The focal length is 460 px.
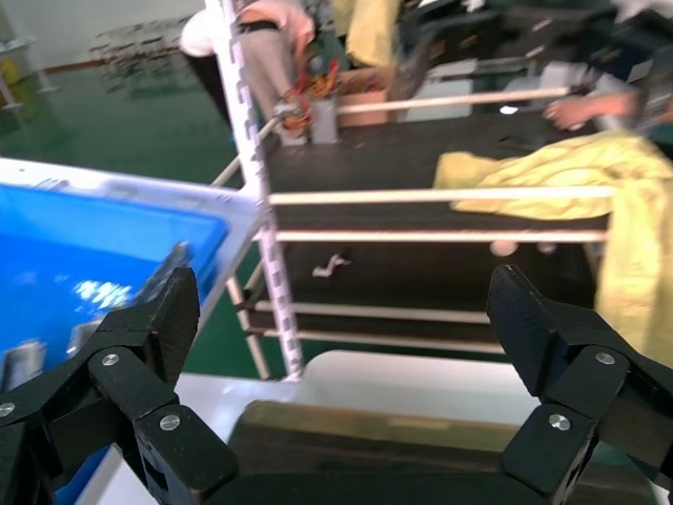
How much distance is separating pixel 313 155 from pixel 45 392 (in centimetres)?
153.3

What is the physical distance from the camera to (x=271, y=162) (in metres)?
1.569

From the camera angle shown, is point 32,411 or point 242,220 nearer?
point 32,411

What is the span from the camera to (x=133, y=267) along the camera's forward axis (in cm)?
54.1

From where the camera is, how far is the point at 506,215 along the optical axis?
1.143m

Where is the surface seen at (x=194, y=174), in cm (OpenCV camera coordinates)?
(-112.0, -61.4, 354.0)

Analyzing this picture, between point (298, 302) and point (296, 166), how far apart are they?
44.6cm

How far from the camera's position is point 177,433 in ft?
0.265

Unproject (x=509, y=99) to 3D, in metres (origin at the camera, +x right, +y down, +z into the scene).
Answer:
(0.620, -0.551, 1.679)

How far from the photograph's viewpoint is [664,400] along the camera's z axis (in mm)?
99

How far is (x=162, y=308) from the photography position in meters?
0.126

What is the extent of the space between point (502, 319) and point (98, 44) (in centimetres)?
660.9

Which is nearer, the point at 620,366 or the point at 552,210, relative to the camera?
the point at 620,366

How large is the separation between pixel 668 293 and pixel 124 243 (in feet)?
3.794

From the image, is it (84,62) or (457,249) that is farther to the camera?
(84,62)

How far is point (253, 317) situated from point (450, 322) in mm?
612

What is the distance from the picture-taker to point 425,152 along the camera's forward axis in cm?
147.9

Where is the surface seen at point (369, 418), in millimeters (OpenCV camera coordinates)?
(46, 236, 650)

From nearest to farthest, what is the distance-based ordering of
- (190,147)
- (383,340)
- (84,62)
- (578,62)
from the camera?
1. (578,62)
2. (383,340)
3. (190,147)
4. (84,62)

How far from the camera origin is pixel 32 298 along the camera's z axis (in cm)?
49.2

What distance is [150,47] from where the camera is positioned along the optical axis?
5.411m

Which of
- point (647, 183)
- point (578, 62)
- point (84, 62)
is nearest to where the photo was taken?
point (578, 62)

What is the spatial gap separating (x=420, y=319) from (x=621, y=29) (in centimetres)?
119.2
